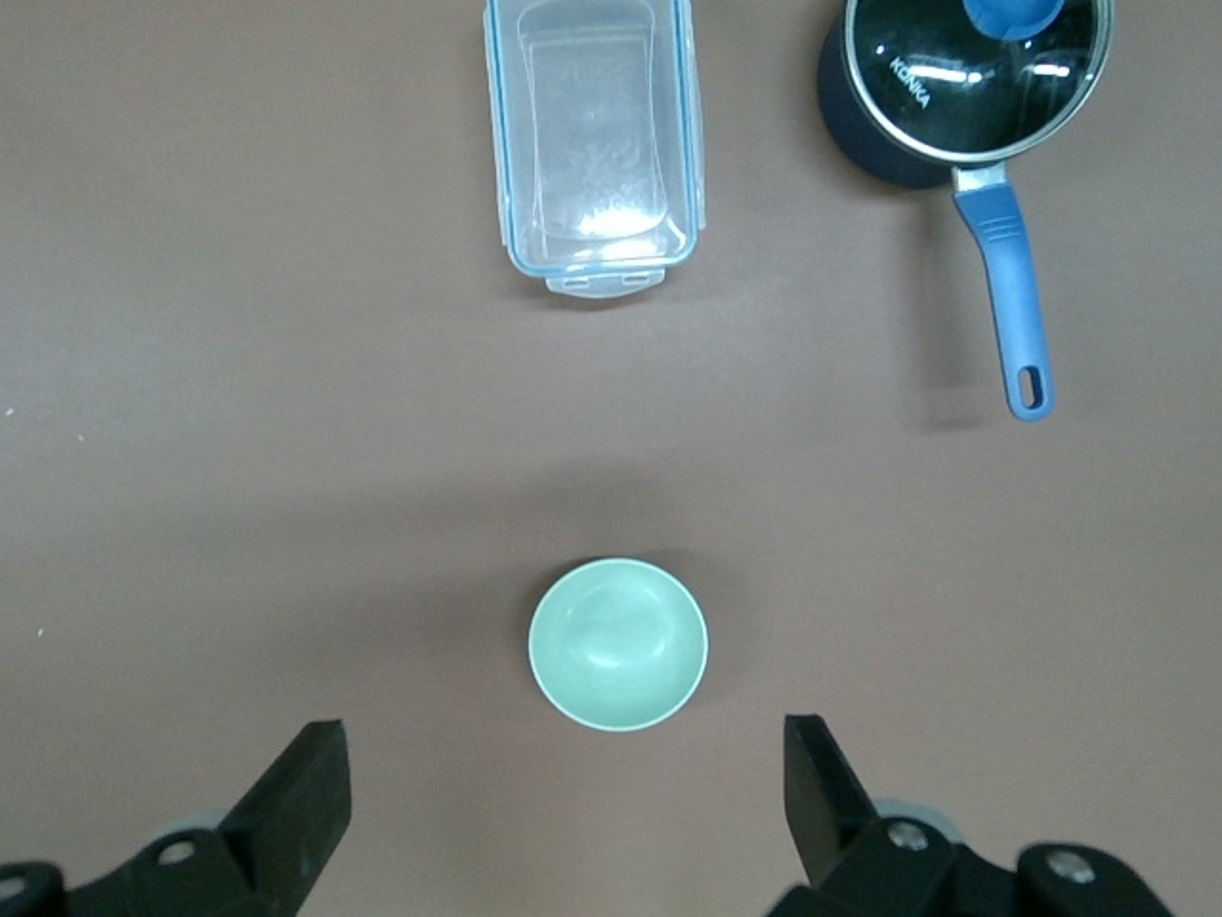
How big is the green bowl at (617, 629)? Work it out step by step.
Physical size ≈ 13.8 cm
Opposite edges: (529, 644), (707, 644)
Size in pixels = 707 − 529 = 178 px
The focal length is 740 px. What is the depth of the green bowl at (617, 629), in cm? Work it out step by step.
Depth = focal length × physical size ÷ size in pixels = 740 × 13.8 ÷ 178 = 57.4 cm
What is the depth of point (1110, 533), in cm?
59.7
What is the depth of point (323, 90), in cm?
56.3
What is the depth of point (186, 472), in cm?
59.5
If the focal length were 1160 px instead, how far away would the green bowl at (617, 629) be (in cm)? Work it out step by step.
Depth = focal length × physical size ÷ size in pixels = 1160 × 13.8 ÷ 178 = 89.9 cm
